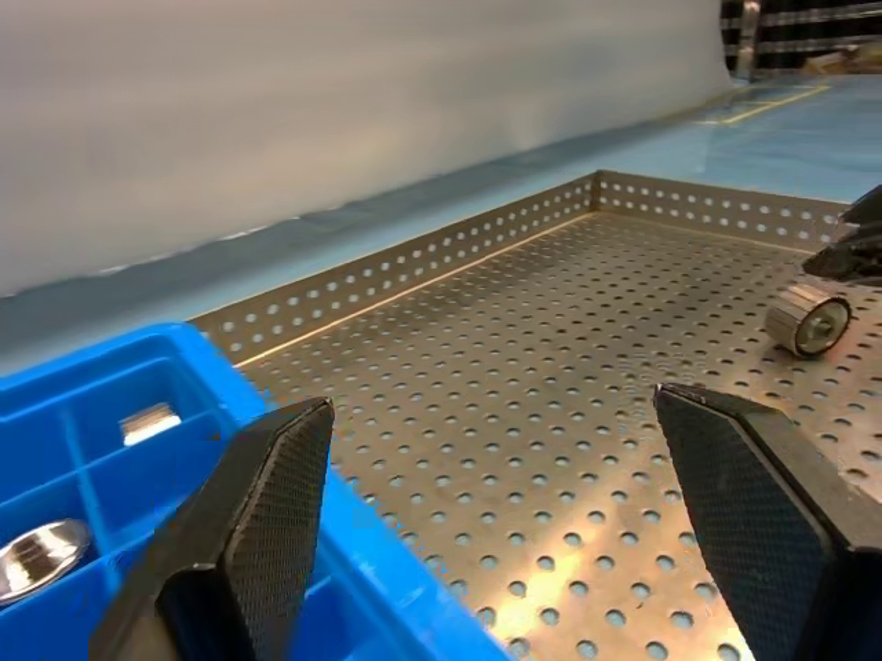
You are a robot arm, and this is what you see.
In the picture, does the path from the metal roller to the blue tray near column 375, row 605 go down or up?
Down.
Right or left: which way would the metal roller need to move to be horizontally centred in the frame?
Left.
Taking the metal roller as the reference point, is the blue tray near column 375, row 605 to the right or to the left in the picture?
Left.
